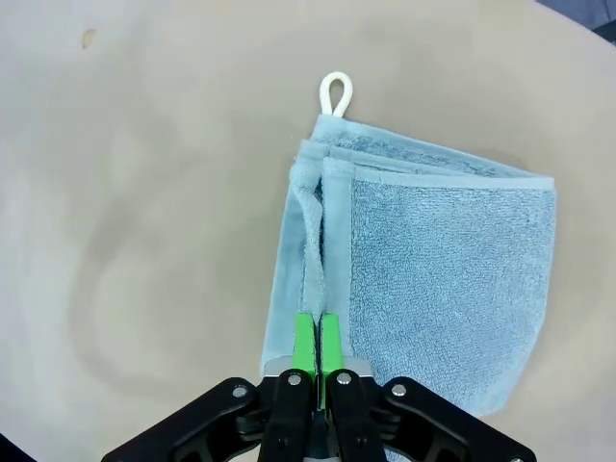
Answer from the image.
**Question:** Who's farther from the camera here, point [155, 390] or the blue towel at [443, 260]?
**Answer:** Point [155, 390]

**Question:** Please give distance of the blue towel at [443, 260] from point [169, 372].
**Answer:** 21.8 centimetres

**Question:** At what distance from the camera does point [254, 151] appear?
**Answer:** 22.1 centimetres

**Question:** What's the camera's distance to point [169, 372]?
**Answer:** 24.8 centimetres

**Question:** Estimate how far point [222, 276] lies from point [442, 437] in the physical scene.
**Answer:** 18.2 centimetres

